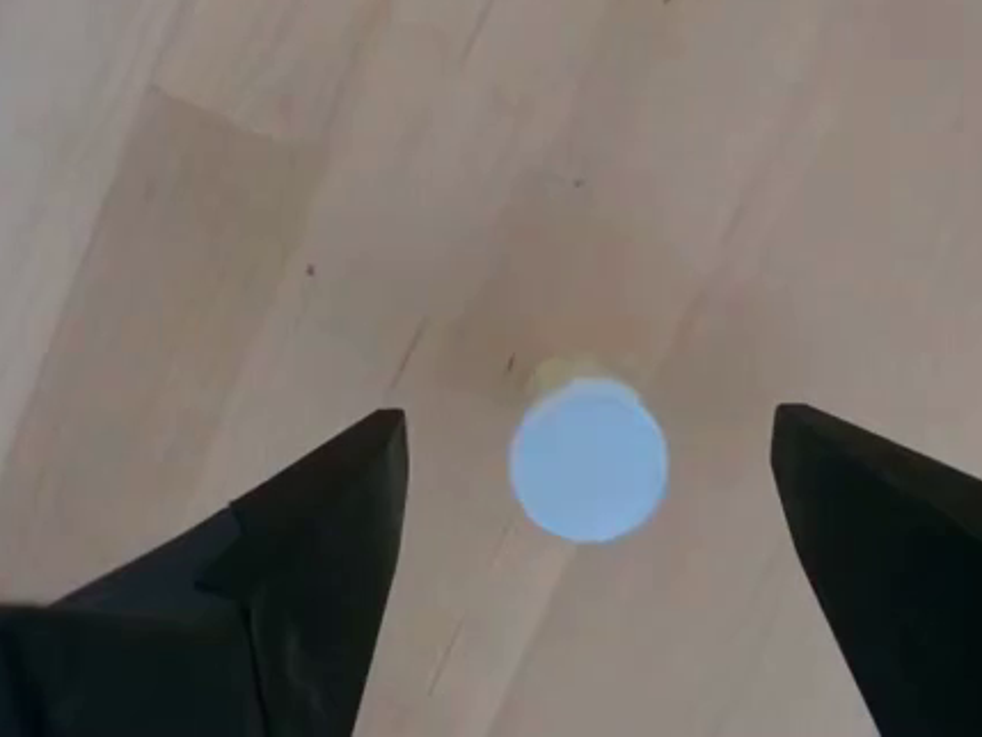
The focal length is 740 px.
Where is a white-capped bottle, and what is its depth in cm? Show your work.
Location: (589, 458)
Opposite edges: (562, 539), (619, 379)
Size in the image = √((619 − 562)² + (539 − 379)²) = 170 px
True size ≈ 2.9 cm
Depth = focal length × true size ÷ size in the image = 740 × 2.9 ÷ 170 = 12.6 cm
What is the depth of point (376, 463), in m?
0.09
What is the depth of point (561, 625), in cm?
19.0
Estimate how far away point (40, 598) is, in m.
0.19
